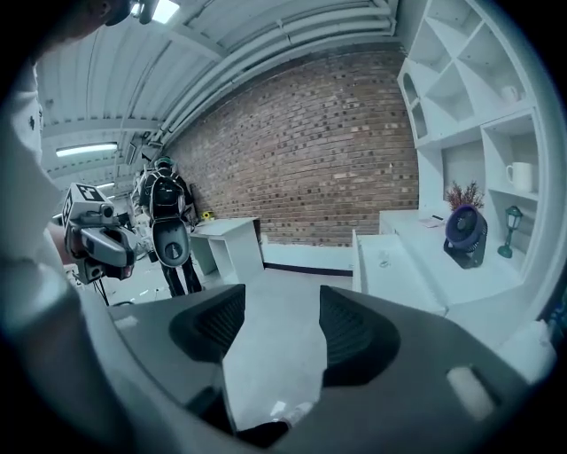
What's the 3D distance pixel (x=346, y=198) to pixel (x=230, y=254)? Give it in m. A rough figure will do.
I'd say 1.28m.
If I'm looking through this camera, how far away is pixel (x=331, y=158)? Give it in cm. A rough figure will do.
Approximately 116cm.
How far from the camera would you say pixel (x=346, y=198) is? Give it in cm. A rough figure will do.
Close to 122cm.
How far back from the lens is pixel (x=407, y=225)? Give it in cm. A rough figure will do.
Around 65cm.
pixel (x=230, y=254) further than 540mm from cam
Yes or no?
yes
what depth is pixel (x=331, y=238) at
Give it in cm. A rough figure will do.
140cm.
